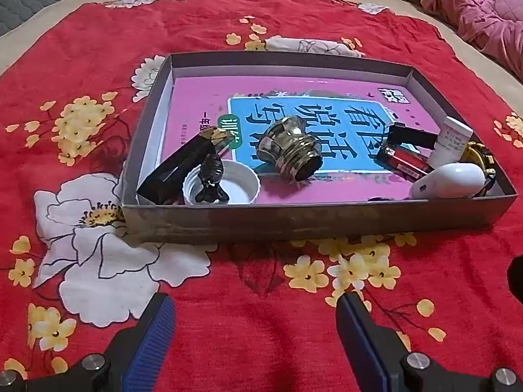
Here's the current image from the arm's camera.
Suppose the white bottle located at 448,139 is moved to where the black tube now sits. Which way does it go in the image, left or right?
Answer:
Left.
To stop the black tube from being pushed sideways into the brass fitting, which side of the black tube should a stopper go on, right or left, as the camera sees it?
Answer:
Right.
